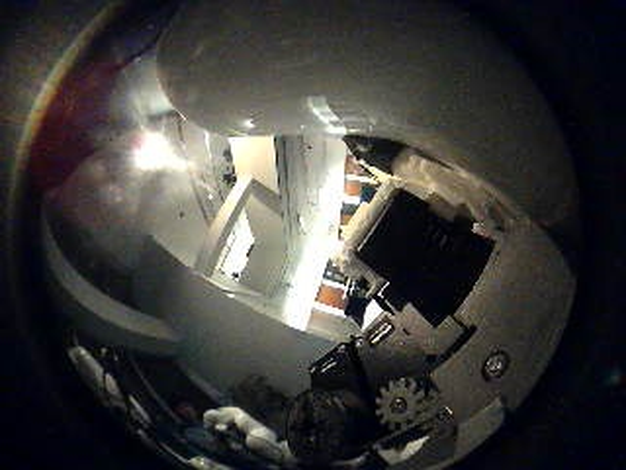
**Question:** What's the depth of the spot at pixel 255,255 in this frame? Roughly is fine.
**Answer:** 15 feet

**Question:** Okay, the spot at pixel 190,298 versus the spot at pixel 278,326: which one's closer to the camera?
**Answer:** the spot at pixel 278,326

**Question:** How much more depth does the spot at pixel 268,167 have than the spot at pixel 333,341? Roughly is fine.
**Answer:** 6 feet

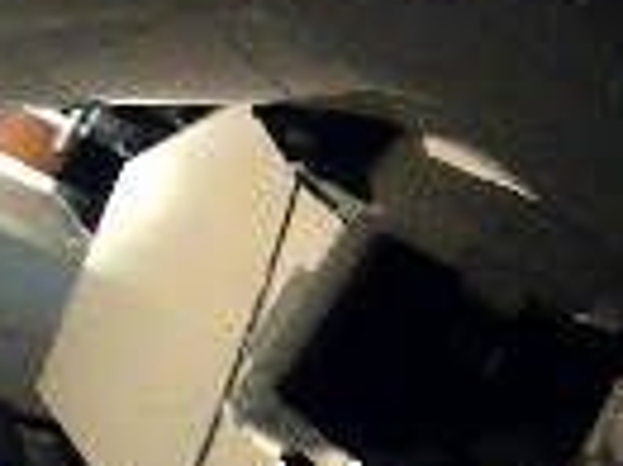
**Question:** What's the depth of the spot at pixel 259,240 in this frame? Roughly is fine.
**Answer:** 2 feet

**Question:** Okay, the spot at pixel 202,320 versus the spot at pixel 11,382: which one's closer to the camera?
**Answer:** the spot at pixel 202,320

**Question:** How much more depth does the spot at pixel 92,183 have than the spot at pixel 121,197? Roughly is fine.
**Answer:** 4 feet

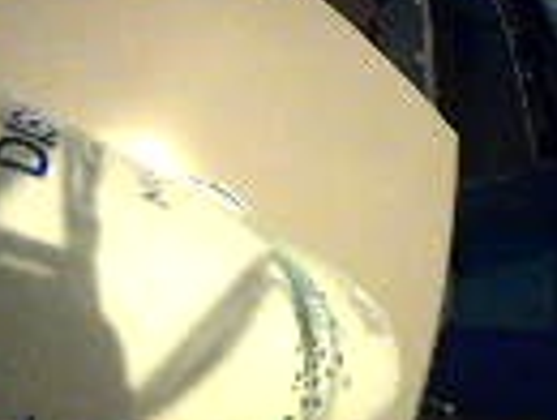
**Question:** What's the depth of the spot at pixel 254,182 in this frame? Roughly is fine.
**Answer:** 1 foot

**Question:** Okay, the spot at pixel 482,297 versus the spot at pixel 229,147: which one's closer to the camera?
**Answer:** the spot at pixel 229,147

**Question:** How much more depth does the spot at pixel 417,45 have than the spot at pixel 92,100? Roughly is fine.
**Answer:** 4 feet

